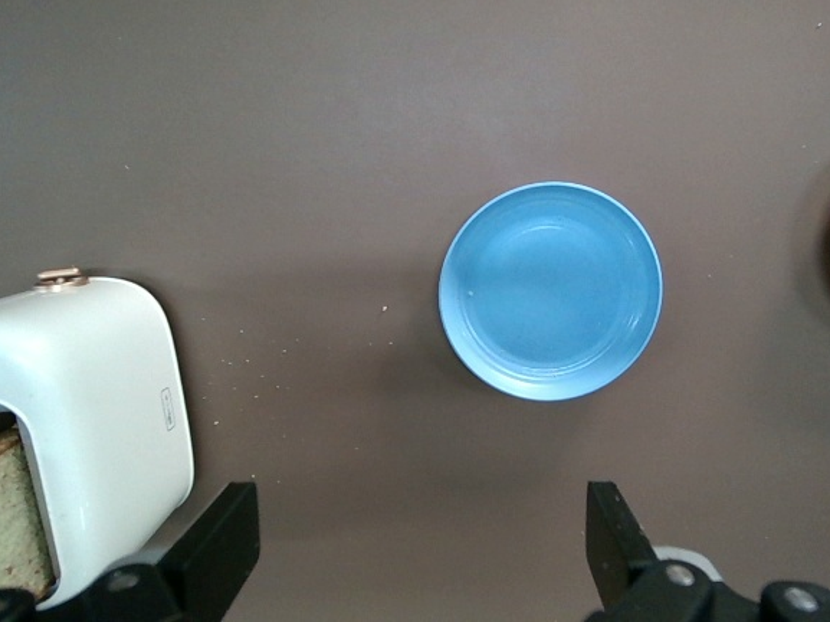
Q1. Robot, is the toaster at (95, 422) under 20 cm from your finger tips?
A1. No

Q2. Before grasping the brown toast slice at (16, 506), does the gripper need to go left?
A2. Yes

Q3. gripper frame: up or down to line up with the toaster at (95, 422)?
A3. down

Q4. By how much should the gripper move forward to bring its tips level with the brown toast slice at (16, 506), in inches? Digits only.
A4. 7.6

